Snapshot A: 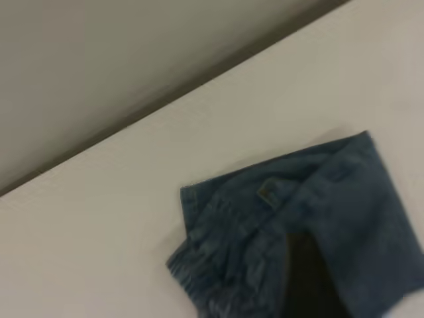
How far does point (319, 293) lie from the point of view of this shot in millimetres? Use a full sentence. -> The estimated depth of point (319, 293) from the camera is 90 mm.
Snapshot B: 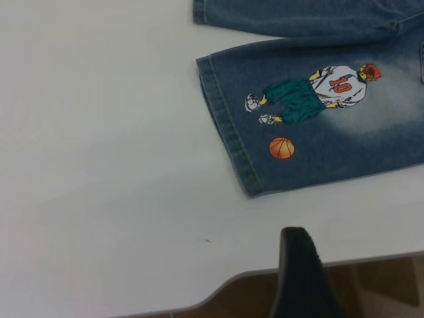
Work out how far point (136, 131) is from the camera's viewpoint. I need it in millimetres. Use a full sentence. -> Looking through the camera, point (136, 131) is about 372 mm away.
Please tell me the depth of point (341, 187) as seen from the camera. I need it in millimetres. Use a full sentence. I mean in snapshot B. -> The estimated depth of point (341, 187) from the camera is 350 mm.
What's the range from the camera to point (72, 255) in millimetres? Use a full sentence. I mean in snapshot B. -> The image puts point (72, 255) at a depth of 333 mm.
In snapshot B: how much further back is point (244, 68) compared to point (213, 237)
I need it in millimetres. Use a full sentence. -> How much farther point (244, 68) is than point (213, 237) from the camera: 59 mm.
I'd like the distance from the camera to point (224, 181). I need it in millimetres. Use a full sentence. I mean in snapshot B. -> From the look of it, point (224, 181) is 353 mm from the camera.
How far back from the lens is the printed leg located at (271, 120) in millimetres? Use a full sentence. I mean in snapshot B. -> The printed leg located at (271, 120) sits 375 mm from the camera.
